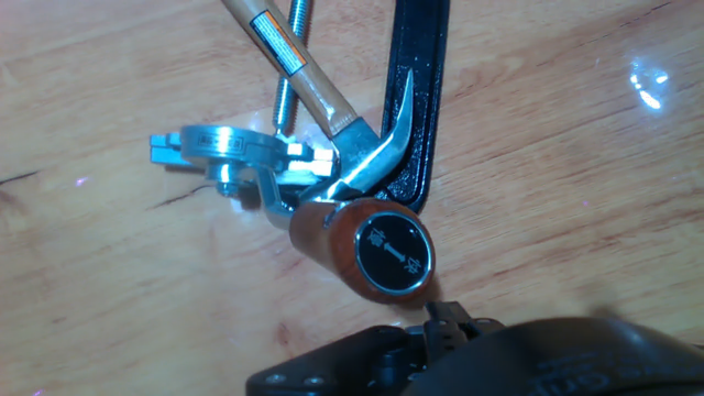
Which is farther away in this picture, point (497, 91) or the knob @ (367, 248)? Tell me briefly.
Point (497, 91), by depth.
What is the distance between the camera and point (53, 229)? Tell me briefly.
I'd estimate 42.9 centimetres.
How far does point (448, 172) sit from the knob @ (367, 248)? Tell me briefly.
My estimate is 24.3 centimetres.
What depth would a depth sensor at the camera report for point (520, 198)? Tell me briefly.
Its depth is about 42.2 centimetres.
